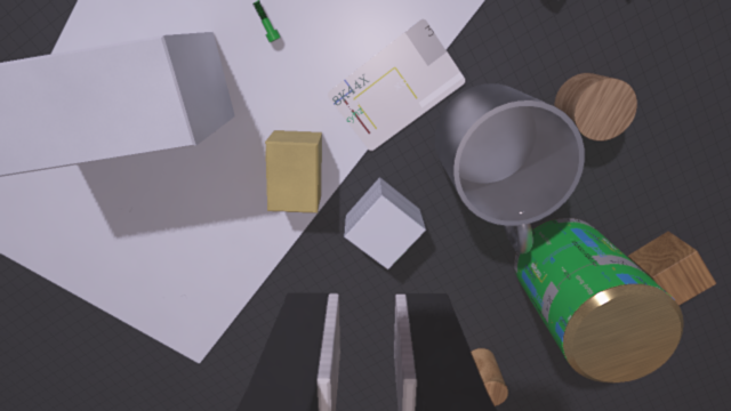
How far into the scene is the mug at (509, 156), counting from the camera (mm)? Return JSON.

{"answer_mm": 357}

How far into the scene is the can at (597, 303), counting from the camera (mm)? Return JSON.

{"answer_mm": 281}

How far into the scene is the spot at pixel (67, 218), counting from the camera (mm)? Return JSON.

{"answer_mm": 375}

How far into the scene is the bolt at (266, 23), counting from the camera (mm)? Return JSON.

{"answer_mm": 316}

